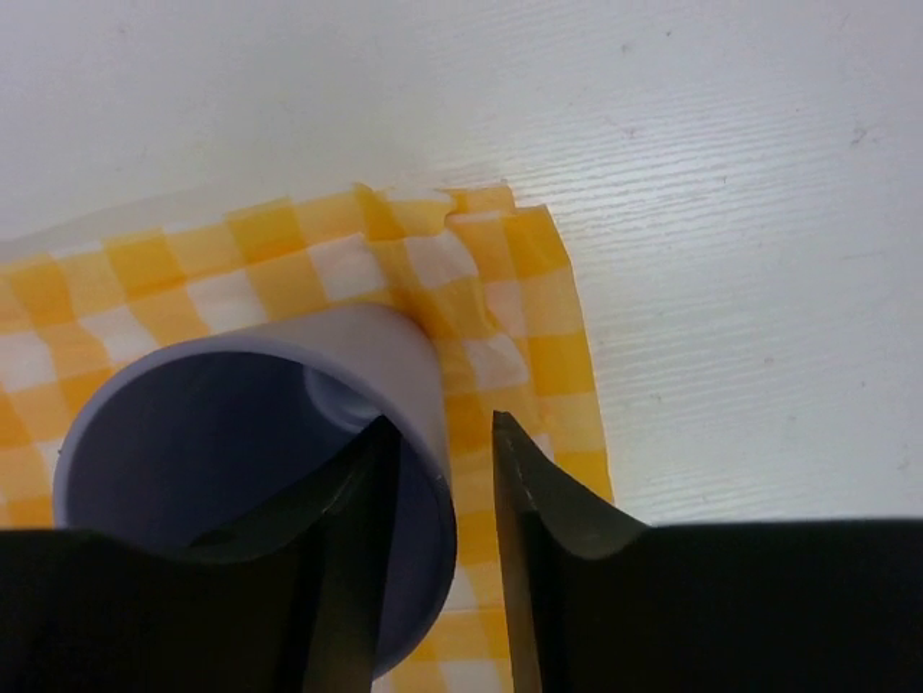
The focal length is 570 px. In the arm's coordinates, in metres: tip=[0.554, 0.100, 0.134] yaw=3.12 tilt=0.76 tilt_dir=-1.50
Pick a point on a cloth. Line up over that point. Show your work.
Cloth: at (472, 266)
Going straight down, the gripper lands at: (444, 424)
Error right in the image: about 0.003 m
Error up in the image: about 0.043 m
Image right, in the arm's axes = (cos(yaw), sin(yaw)) = (cos(3.12), sin(3.12)) = (-1.000, 0.022)
Image up, in the arm's axes = (-sin(yaw), cos(yaw)) = (-0.022, -1.000)
Move = error right * image right + error up * image up = 0.003 * (-1.000, 0.022) + 0.043 * (-0.022, -1.000) = (-0.004, -0.043) m
New position = tip + move = (0.554, 0.100) + (-0.004, -0.043) = (0.550, 0.057) m
Distance to move = sqrt((-0.004)^2 + (-0.043)^2) = 0.043 m
Lined up already (within 0.02 m)? 0.043 >= 0.02, so no
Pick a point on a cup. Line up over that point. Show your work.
Cup: at (219, 419)
Going straight down, the gripper lands at: (444, 424)
Error right in the image: about -0.069 m
Error up in the image: about -0.002 m
Image right, in the arm's axes = (cos(yaw), sin(yaw)) = (cos(3.12), sin(3.12)) = (-1.000, 0.022)
Image up, in the arm's axes = (-sin(yaw), cos(yaw)) = (-0.022, -1.000)
Move = error right * image right + error up * image up = -0.069 * (-1.000, 0.022) + (-0.002) * (-0.022, -1.000) = (0.069, 0.000) m
New position = tip + move = (0.554, 0.100) + (0.069, 0.000) = (0.623, 0.100) m
Distance to move = sqrt(0.069^2 + 0.000^2) = 0.069 m
Lined up already (within 0.02 m)? 0.069 >= 0.02, so no
